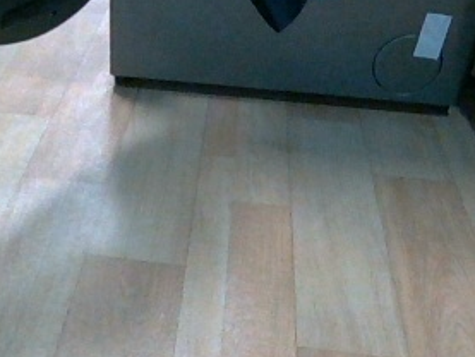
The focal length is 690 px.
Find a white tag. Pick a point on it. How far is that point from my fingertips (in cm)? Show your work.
Where the fingertips would meet: at (245, 278), depth ≈ 10.2 cm
White tag: at (434, 33), depth ≈ 108.5 cm
Forward = object depth - fingertip depth = 108.5 - 10.2 = 98.3 cm
Right of the fingertips ≈ 40.1 cm
Down from the fingertips ≈ -21.0 cm
Straight-line distance = √(forward² + right² + down²) = √(98.3² + 40.1² + (-21.0)²) = 108.2 cm
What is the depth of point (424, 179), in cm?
104.8
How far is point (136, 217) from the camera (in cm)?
93.3
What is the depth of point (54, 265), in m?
0.84
